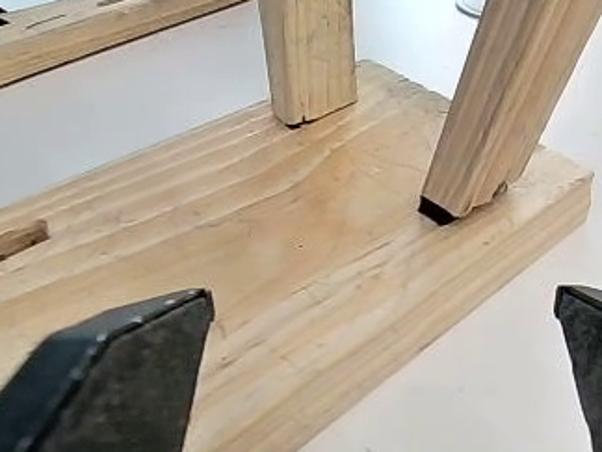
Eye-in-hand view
pixel (127, 67) depth (from camera): 35.9 cm
pixel (400, 305) to pixel (272, 376) dist: 4.4 cm
depth of pixel (214, 160): 23.7 cm
closer to viewer pixel (171, 12) vs pixel (400, 305): pixel (400, 305)
range to pixel (504, 212): 19.2 cm
